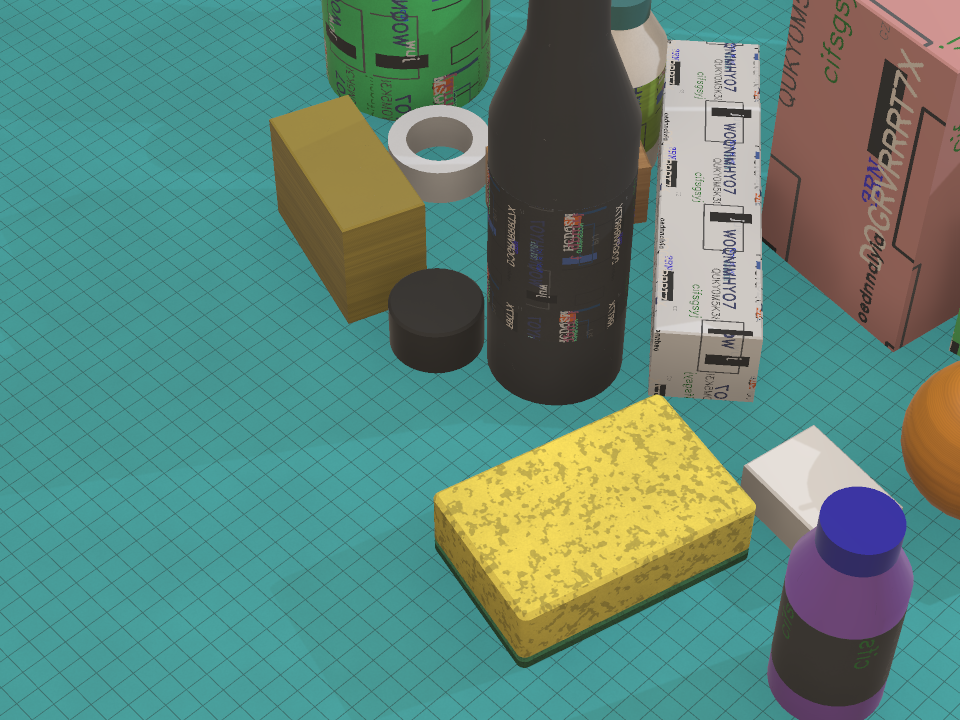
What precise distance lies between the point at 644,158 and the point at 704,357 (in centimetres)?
11.7

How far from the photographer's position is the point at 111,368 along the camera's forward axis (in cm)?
85.8

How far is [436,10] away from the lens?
91.6cm

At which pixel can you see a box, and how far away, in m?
[347,204], 0.844 m

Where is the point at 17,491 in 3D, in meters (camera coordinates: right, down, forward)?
(-0.192, 0.055, 0.811)

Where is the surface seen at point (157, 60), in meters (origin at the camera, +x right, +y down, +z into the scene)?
(-0.166, -0.154, 1.002)

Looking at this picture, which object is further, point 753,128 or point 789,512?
point 753,128

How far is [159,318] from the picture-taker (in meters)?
0.88

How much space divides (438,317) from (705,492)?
0.15 m

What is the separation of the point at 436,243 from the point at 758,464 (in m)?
0.20

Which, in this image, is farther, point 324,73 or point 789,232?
point 324,73

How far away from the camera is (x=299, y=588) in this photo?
778 mm

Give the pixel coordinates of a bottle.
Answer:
[842, 609]

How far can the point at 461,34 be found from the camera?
935mm

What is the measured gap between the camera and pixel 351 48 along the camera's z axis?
0.94 m

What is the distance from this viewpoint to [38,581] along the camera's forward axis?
78.0 centimetres

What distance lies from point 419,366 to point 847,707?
0.24 metres

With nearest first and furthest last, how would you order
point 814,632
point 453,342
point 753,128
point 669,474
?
point 814,632 → point 669,474 → point 453,342 → point 753,128

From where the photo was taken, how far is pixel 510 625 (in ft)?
2.43
